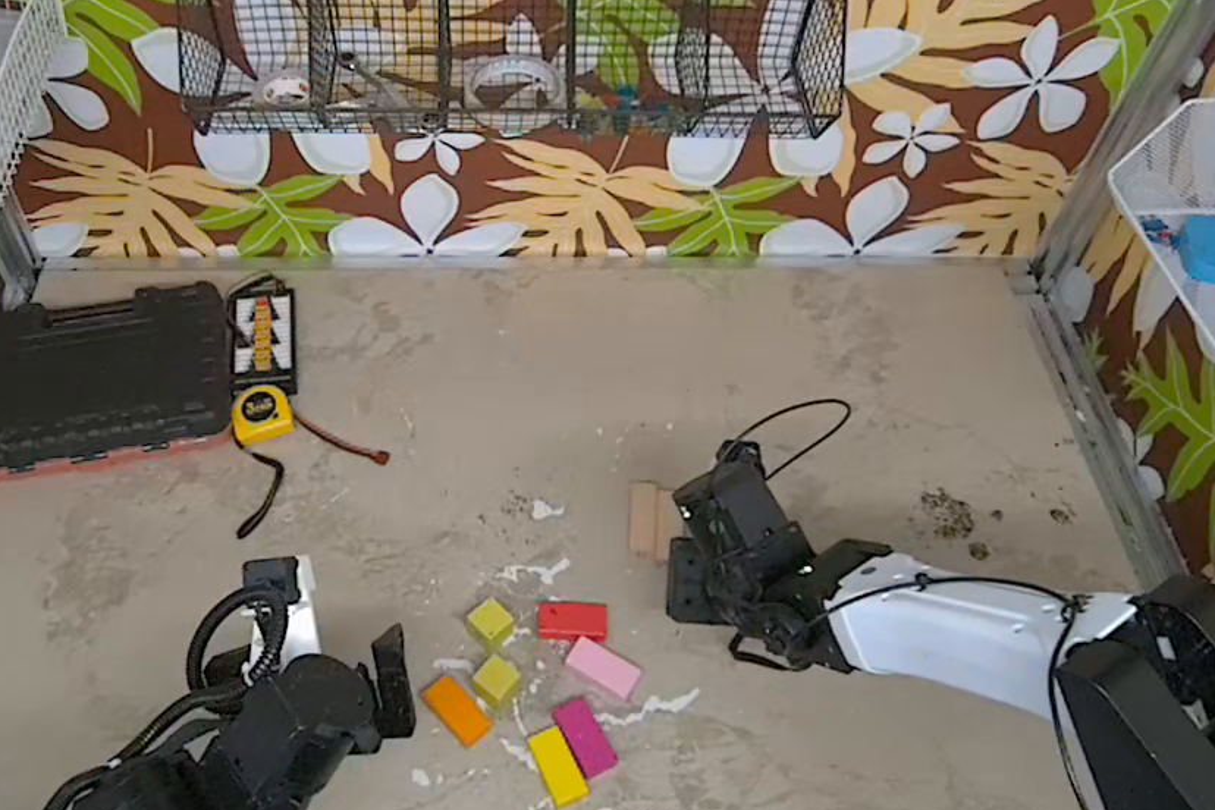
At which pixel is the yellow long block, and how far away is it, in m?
(559, 768), 0.867 m
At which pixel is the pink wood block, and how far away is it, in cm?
(589, 658), 92.1 cm
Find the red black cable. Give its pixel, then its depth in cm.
(376, 454), 106.6 cm
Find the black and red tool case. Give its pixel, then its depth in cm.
(31, 383), 107.1 cm
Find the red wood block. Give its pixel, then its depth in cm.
(552, 621), 94.5 cm
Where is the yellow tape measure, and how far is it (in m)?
(263, 413), 1.067 m
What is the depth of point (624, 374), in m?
1.142
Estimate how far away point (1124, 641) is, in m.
0.511
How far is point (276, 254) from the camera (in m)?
1.269
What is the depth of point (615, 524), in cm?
101.4
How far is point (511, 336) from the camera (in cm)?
117.5
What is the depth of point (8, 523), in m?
1.024
